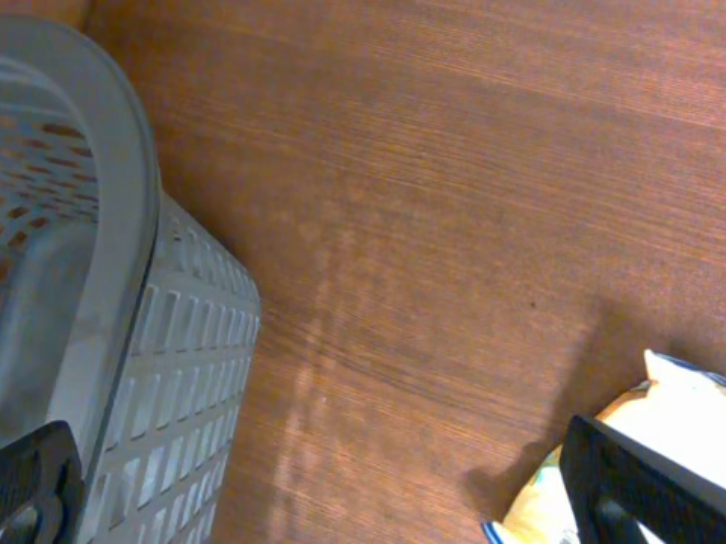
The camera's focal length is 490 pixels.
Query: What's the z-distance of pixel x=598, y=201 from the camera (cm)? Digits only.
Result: 40.3
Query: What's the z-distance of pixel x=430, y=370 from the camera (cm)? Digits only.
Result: 39.7
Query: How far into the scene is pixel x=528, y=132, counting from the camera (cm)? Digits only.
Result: 41.8
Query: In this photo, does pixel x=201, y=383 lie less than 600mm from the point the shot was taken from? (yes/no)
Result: Yes.
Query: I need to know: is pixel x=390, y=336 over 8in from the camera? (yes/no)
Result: Yes.
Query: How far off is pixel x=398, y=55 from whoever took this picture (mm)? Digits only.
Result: 442
